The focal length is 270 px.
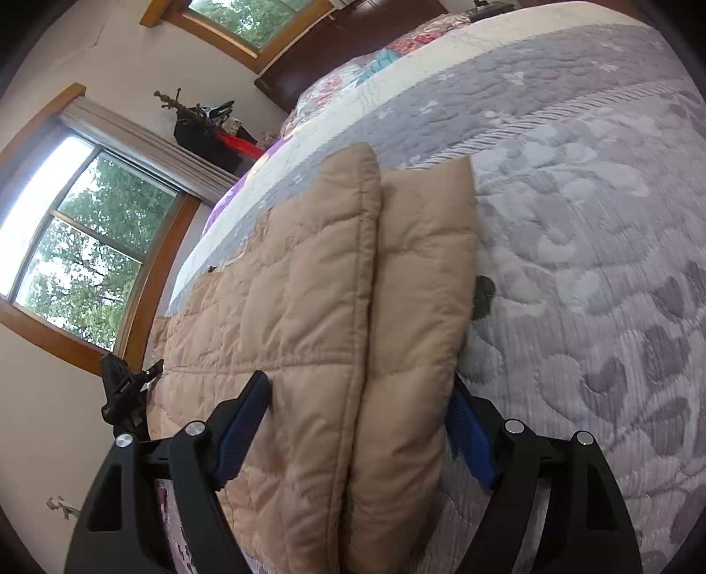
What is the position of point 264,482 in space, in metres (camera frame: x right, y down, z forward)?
(-0.045, 0.092, 0.109)

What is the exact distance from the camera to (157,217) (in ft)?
5.332

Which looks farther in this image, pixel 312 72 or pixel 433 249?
pixel 312 72

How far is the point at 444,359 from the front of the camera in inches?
3.54

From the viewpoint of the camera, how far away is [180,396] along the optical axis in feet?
0.673

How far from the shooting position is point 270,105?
2.071 meters

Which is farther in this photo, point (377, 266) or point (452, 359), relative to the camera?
point (377, 266)

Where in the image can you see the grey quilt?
[595,264]

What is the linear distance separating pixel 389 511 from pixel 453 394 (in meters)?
0.053

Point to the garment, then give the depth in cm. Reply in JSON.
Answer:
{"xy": [353, 287], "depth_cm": 10.9}

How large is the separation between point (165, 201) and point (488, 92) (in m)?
2.345

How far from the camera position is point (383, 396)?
3.70 inches

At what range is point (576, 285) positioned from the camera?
84mm

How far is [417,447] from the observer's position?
8.5 cm

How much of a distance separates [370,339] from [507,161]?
0.130 m

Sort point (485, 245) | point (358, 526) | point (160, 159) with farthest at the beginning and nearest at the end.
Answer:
point (160, 159)
point (485, 245)
point (358, 526)

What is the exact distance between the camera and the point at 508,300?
10.7cm

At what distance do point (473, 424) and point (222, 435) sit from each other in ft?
0.275

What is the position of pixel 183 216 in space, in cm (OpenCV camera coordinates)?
(-128.4, -63.6, 167.8)
